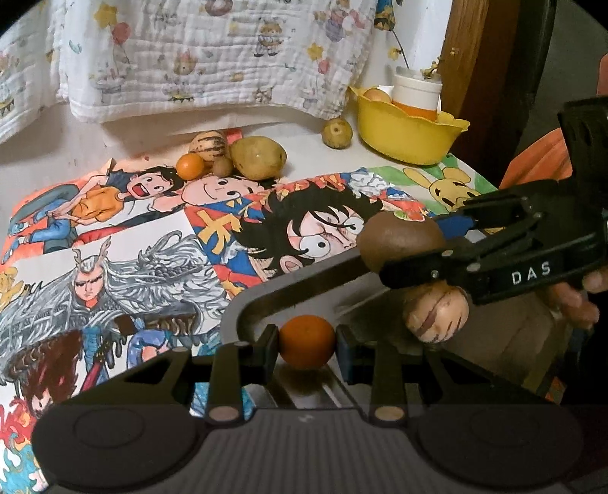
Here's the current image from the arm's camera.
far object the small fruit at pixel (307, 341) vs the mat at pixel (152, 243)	the mat
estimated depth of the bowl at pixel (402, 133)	15.0 in
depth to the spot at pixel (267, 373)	4.3 in
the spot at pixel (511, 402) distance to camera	2.0 in
